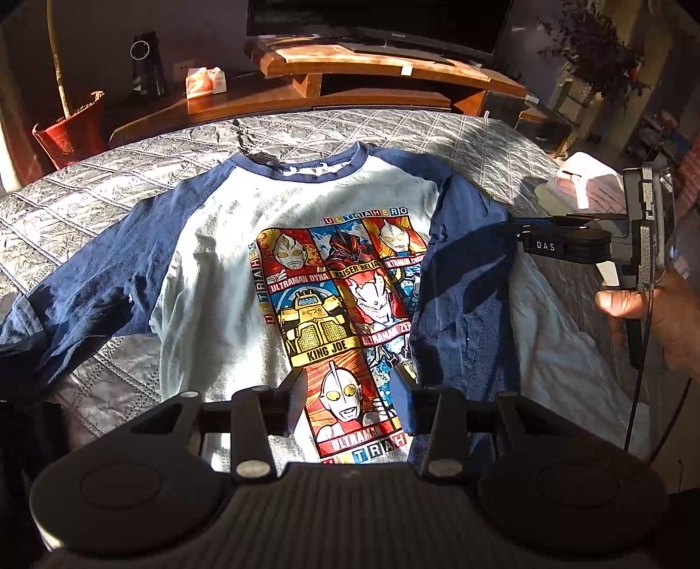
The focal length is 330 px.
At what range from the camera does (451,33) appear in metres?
0.932

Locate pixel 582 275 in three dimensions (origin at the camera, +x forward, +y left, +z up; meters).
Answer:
(0.347, -0.308, 0.028)

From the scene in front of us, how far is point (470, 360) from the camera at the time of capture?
239 millimetres

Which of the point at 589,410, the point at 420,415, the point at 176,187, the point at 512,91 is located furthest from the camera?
the point at 512,91

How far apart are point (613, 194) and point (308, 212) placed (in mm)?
415

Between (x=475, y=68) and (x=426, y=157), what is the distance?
1.180 metres

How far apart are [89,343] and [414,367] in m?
0.265

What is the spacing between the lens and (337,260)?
11.49 inches

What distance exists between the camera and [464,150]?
0.483 m

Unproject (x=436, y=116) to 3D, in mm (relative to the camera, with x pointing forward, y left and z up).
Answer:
(554, -174, 356)

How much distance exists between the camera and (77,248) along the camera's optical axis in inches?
10.13

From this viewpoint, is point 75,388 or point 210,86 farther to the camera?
point 210,86

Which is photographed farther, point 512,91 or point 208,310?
point 512,91

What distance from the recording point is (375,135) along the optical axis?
45.6cm

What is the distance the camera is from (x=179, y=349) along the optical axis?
206 millimetres

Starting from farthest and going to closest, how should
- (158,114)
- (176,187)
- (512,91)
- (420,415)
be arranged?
(512,91) → (158,114) → (176,187) → (420,415)

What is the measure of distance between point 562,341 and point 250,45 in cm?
126.7

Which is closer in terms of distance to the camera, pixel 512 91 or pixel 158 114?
pixel 158 114

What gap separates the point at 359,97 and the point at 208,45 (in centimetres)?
63.5

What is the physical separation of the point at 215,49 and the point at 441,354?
1302mm

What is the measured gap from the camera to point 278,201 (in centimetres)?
32.3

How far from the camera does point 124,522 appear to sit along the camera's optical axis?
3.6 cm

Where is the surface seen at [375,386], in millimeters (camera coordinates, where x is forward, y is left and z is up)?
(229, -19, -64)
